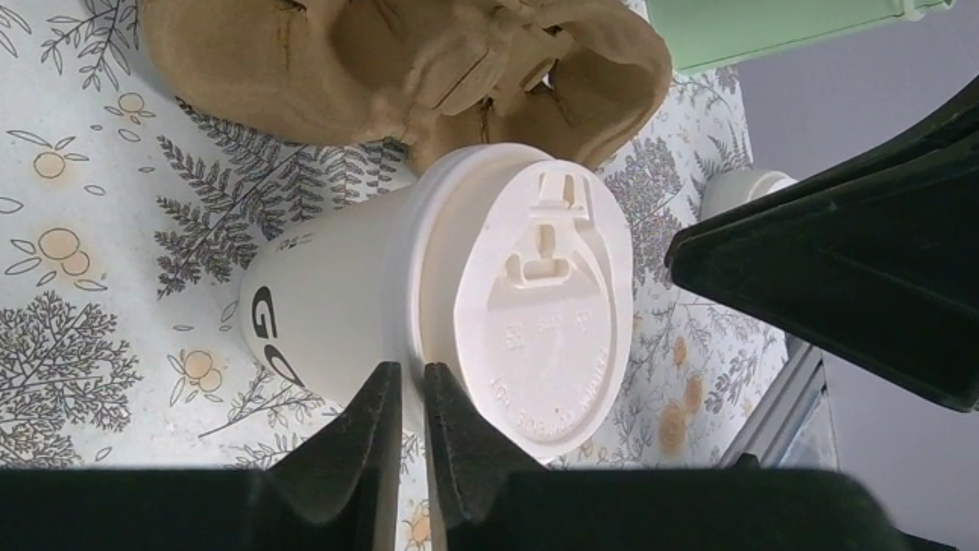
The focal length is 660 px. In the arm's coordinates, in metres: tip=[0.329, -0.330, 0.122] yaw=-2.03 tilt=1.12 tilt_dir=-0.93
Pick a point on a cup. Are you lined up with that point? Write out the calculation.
Cup: pixel (462, 273)
Where the gripper would land if lowered vertically: (414, 366)
Offset right in the image ≈ 0.005 m
Offset up in the image ≈ 0.021 m
Image right, in the arm's axes = (cos(yaw), sin(yaw)) = (cos(-2.03), sin(-2.03)) = (-0.443, -0.896)
Image up, in the arm's axes = (-sin(yaw), cos(yaw)) = (0.896, -0.443)
Move = offset right × image right + offset up × image up = 0.005 × (-0.443, -0.896) + 0.021 × (0.896, -0.443) = (0.017, -0.014) m
New position = tip + move = (0.329, -0.330) + (0.017, -0.014) = (0.346, -0.344) m
Length of the move = √(0.017² + (-0.014)²) = 0.022 m
Lined up (within 0.02 m)? 0.022 ≥ 0.02, so no
